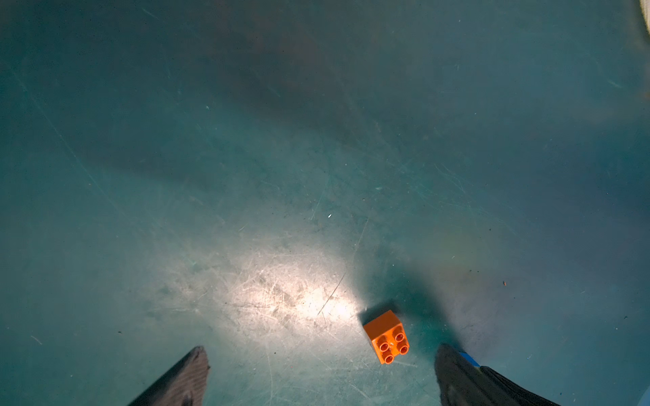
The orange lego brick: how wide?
31 mm
